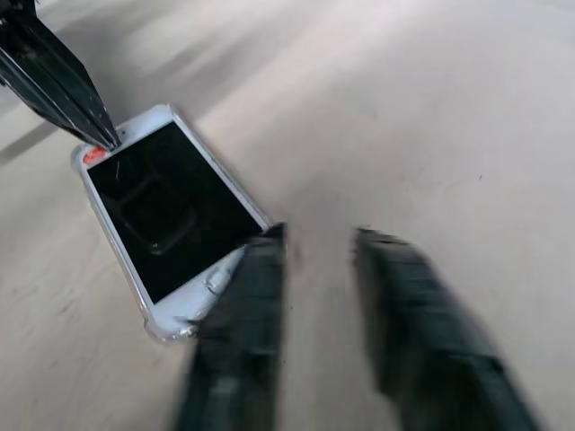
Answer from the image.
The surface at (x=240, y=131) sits 17.9 cm from the camera.
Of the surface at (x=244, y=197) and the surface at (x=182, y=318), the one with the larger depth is the surface at (x=244, y=197).
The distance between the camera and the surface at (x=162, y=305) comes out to 13.2 cm.
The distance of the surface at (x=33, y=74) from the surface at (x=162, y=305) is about 12.4 cm.
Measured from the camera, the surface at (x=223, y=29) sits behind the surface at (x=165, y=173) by 6.2 cm.
